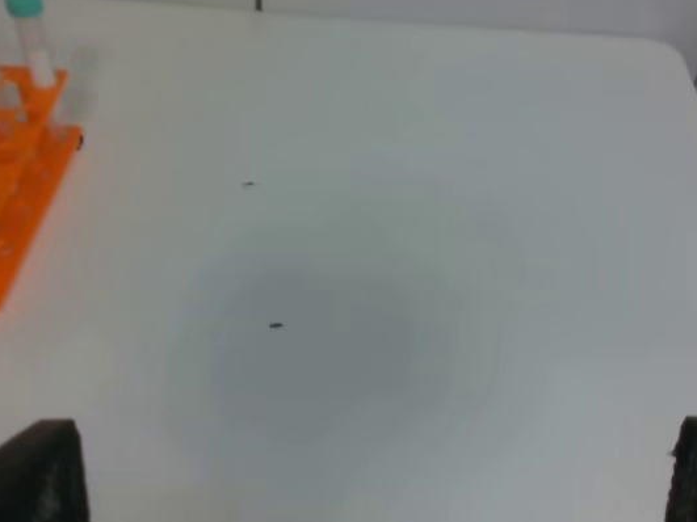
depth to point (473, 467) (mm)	422
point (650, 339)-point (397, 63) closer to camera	point (650, 339)
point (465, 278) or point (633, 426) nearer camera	point (633, 426)
